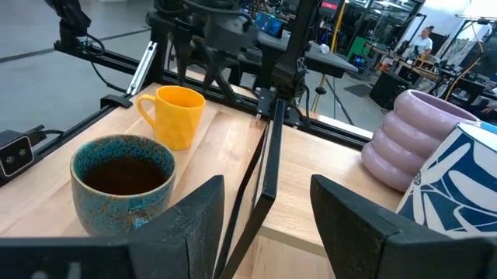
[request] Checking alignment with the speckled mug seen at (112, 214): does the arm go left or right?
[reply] left
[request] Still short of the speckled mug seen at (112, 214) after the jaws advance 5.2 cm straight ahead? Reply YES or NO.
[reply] YES
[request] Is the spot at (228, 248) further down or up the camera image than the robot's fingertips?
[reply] down
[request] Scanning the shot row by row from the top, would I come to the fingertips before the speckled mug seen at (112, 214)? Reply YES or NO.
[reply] YES
